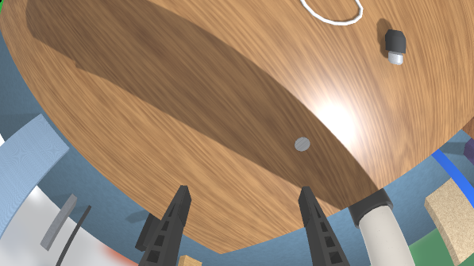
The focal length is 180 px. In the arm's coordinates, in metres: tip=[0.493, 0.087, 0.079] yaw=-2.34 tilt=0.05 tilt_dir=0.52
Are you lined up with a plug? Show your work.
Plug: pixel (395, 46)
Where the gripper would land: (249, 127)
Gap right in the image ≈ 0.148 m
Gap up in the image ≈ 0.119 m
Image right, in the arm's axes = (cos(yaw), sin(yaw)) = (cos(-2.34), sin(-2.34)) = (-0.696, -0.718)
Image up, in the arm's axes = (-sin(yaw), cos(yaw)) = (0.718, -0.696)
Move = gap right · image right + gap up · image up = 0.148 · (-0.696, -0.718) + 0.119 · (0.718, -0.696) = (-0.018, -0.189) m
Target = tip + move = (0.493, 0.087) + (-0.018, -0.189) = (0.475, -0.102) m
Distance to move = √((-0.018)² + (-0.189)²) = 0.190 m
Lined up (within 0.02 m)? 0.190 ≥ 0.02, so no
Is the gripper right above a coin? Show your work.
Coin: pixel (302, 144)
Where the gripper would land: (249, 127)
Gap right in the image ≈ 0.065 m
Gap up in the image ≈ -0.018 m
Image right, in the arm's axes = (cos(yaw), sin(yaw)) = (cos(-2.34), sin(-2.34)) = (-0.696, -0.718)
Image up, in the arm's axes = (-sin(yaw), cos(yaw)) = (0.718, -0.696)
Move = gap right · image right + gap up · image up = 0.065 · (-0.696, -0.718) + (-0.018) · (0.718, -0.696) = (-0.058, -0.034) m
Target = tip + move = (0.493, 0.087) + (-0.058, -0.034) = (0.435, 0.053) m
Distance to move = √((-0.058)² + (-0.034)²) = 0.067 m
Lined up (within 0.02 m)? 0.067 ≥ 0.02, so no
